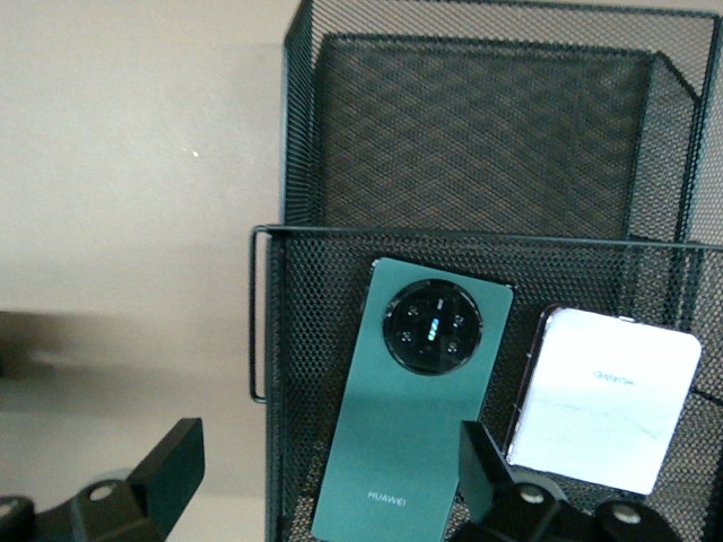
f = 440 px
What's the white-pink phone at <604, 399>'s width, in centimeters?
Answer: 7.5 cm
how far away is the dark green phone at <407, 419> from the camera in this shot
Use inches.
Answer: 8.5 in
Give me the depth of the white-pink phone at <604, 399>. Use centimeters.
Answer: 21.1 cm
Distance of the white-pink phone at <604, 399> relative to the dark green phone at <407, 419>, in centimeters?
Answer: 9.6 cm
